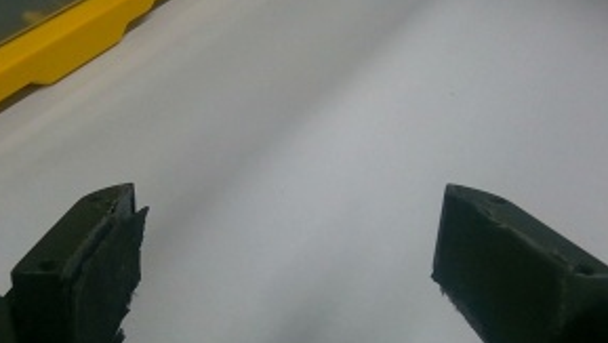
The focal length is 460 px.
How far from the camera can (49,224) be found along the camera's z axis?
0.609 feet

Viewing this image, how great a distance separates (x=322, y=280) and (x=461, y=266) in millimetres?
98

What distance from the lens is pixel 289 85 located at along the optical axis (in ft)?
0.831

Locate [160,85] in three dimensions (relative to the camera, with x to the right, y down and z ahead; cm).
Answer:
(-7.8, -4.7, 24.3)

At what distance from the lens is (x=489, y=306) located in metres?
0.086

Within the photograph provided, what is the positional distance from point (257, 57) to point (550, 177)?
6.40 inches

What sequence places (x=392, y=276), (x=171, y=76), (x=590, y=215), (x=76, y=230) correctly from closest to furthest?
(x=76, y=230) → (x=392, y=276) → (x=590, y=215) → (x=171, y=76)

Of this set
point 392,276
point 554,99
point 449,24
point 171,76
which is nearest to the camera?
point 392,276

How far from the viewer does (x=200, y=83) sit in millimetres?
247

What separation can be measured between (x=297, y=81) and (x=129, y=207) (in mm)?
177

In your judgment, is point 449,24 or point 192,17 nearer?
point 192,17

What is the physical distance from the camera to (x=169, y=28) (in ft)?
0.893

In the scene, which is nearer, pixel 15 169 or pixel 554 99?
pixel 15 169

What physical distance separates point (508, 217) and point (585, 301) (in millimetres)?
20

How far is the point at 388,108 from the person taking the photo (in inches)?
9.87

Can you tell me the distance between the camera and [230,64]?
10.17 inches

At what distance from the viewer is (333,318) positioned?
178mm

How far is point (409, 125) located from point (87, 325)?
203mm

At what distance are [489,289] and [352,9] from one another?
0.819ft

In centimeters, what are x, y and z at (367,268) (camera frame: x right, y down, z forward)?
(2.5, 4.0, 19.2)

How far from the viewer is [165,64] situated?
0.829 ft

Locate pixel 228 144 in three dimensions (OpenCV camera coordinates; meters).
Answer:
(-0.038, -0.013, 0.223)

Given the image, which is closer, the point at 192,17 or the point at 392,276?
the point at 392,276
